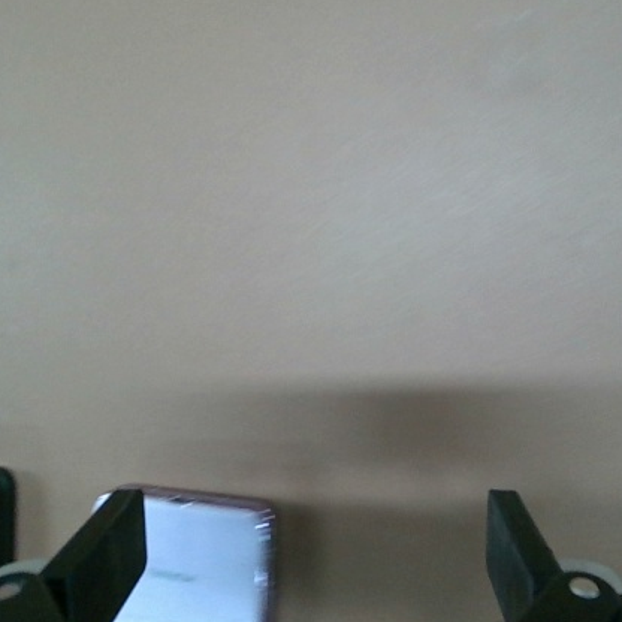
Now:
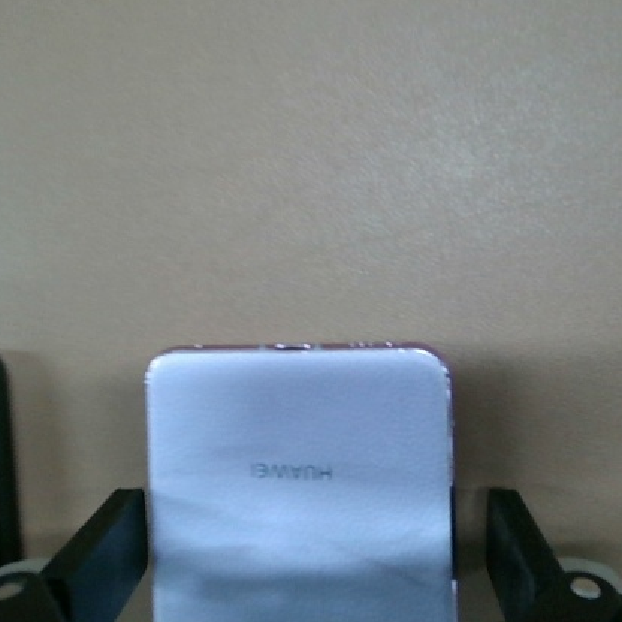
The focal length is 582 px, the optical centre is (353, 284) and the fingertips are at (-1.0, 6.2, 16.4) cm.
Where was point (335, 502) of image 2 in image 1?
[194, 597]
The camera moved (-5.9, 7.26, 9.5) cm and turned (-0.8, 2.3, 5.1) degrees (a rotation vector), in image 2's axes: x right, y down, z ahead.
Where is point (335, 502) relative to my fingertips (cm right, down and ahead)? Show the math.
Match in image 1: (194, 597)
Lens distortion: small
Without the rotation = (194, 597) rotated by (0.8, -2.3, -5.1) degrees = (198, 604)
Parallax in x = 198 - 335 = -137 px
Pixels from centre = 198 - 353 = -155 px
Depth = (focal length × move right - pixels from centre × move ahead) / parallax = (582 × (-5.9) - (-155) × 9.5) / (-137) = (-3433.8 - (-1472.5)) / (-137) = -1961.3 / (-137) = 14.3 cm
Right of the camera = (x - centre x) × depth / focal length = (335 - 353) × 14.3 / 582 = -0.4 cm
Down from the camera = (y - centre y) × depth / focal length = (502 - 284) × 14.3 / 582 = 5.4 cm
Offset = (right, down, depth) - fingertips = (-0.4, 5.4, 14.3) - (-1.0, 6.2, 16.4) = (0.6, -0.8, -2.1) cm
Would the fingertips close on that exact spot? maybe
